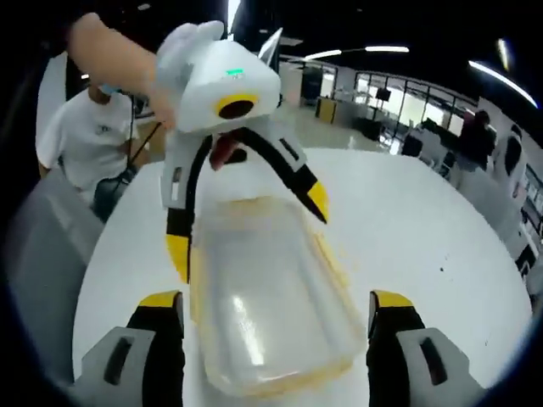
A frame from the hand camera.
<question>Estimate depth: the container at (x=263, y=314). Answer in mm.</question>
<answer>166</answer>
<question>Point (x=239, y=90) closer than point (x=290, y=164)?</question>
<answer>yes</answer>
<question>Find the difference in distance from the camera, point (x=298, y=64) versus point (x=150, y=260). Answer in mm.</question>
<answer>3813</answer>
<question>What is the Euclidean distance between point (x=298, y=64) and the container at (x=263, y=314) in mm?</question>
<answer>5865</answer>
<question>Please tell me the depth of point (x=310, y=97) as seen from the camera. Answer in mm.</question>
<answer>4621</answer>
<question>From where this photo was taken, how far away is point (x=224, y=147) in mm?</question>
<answer>157</answer>
<question>How far away from the viewer does point (x=222, y=309) sit in mm?</question>
<answer>166</answer>
<question>Roughly how far is point (x=224, y=147) from point (x=222, y=309) in the actual scene in mm?</question>
<answer>166</answer>
